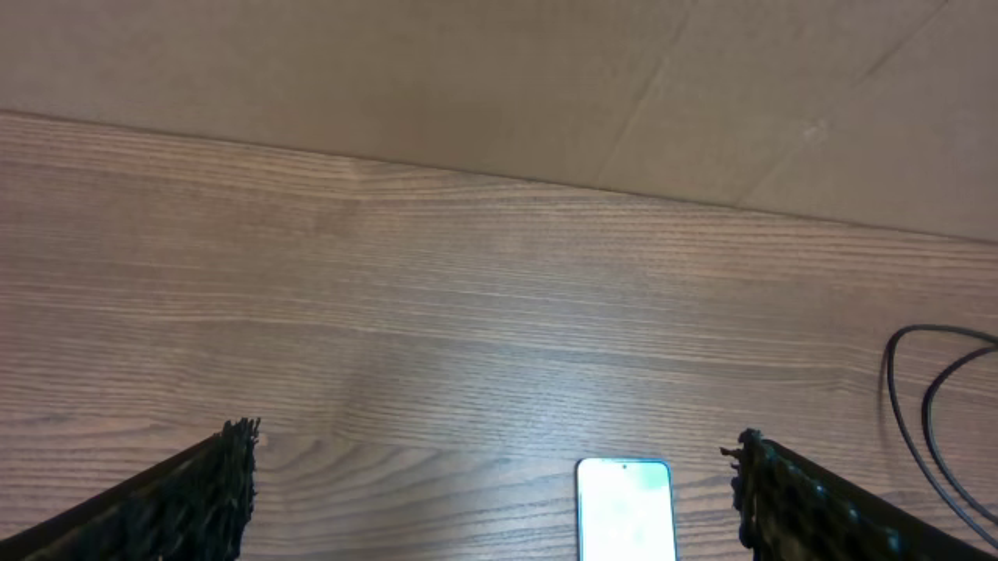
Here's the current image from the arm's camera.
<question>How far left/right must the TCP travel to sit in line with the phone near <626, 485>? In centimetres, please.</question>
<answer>9.9cm to the right.</answer>
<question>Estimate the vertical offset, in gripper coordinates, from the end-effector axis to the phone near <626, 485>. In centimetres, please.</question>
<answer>24.6cm down.</answer>
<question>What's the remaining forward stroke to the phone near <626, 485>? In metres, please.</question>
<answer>0.215m.</answer>
